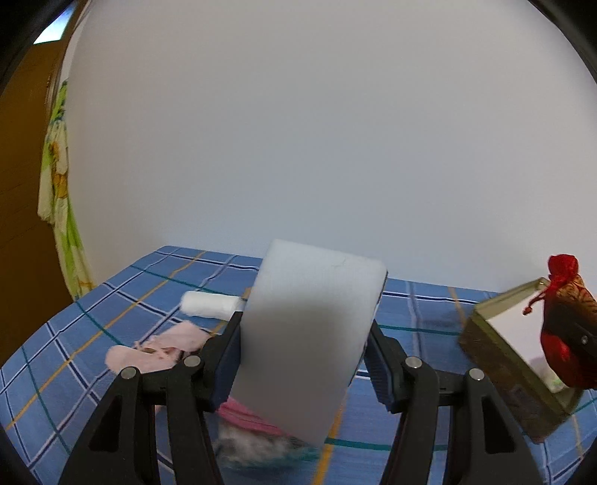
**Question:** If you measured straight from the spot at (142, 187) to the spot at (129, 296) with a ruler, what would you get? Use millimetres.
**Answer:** It's about 320 mm.

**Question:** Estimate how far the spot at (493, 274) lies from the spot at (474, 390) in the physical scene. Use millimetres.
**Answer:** 398 mm

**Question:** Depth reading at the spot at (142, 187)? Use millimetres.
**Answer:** About 477 mm.

